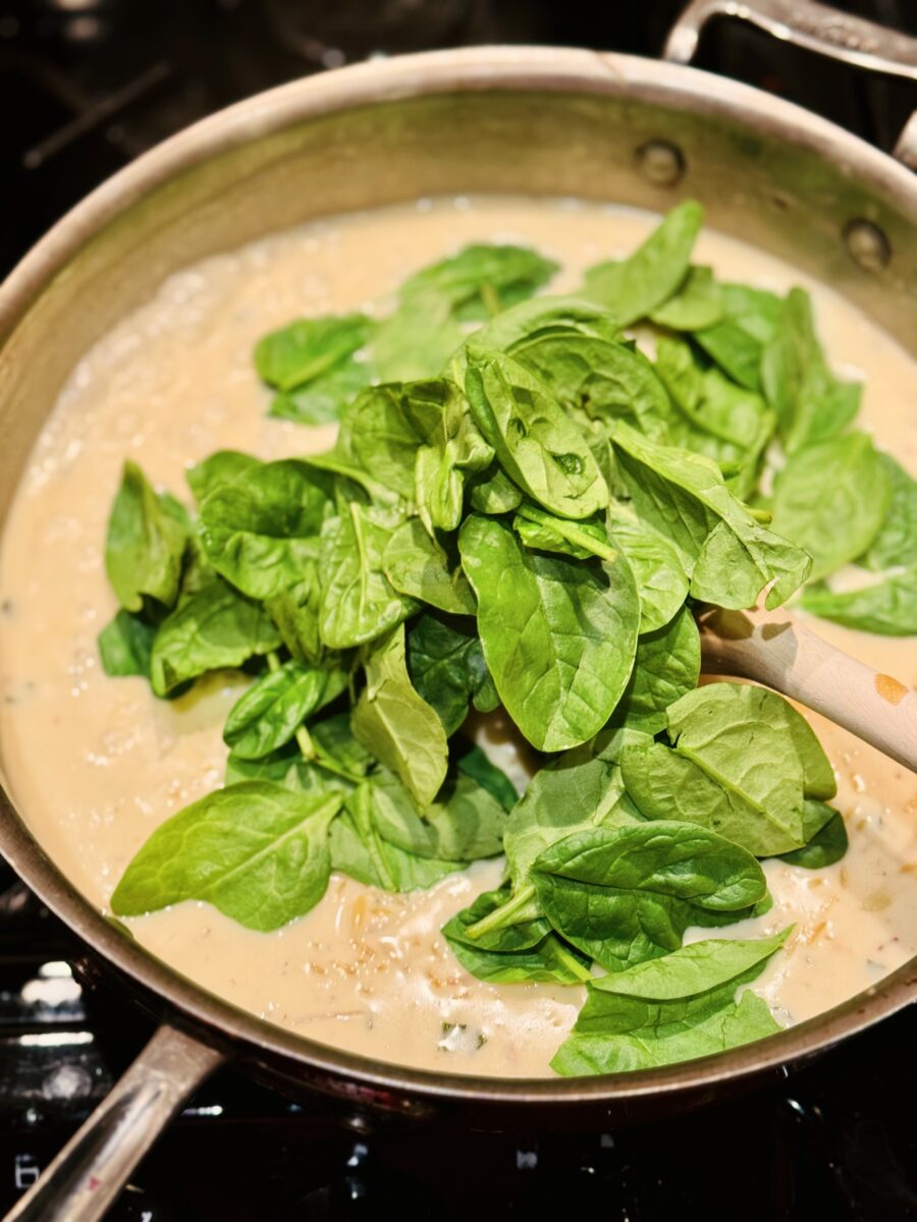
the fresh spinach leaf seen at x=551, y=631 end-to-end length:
65 millimeters
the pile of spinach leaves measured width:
219 millimeters
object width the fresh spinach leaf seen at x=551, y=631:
45 millimeters
